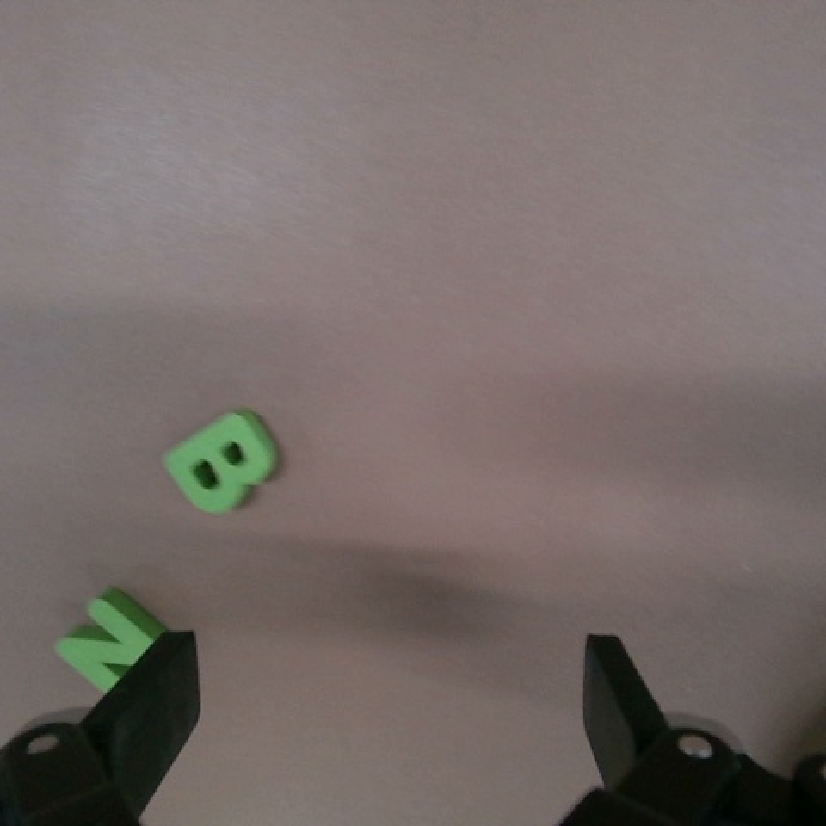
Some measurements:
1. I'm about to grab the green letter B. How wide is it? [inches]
About 1.3 inches.
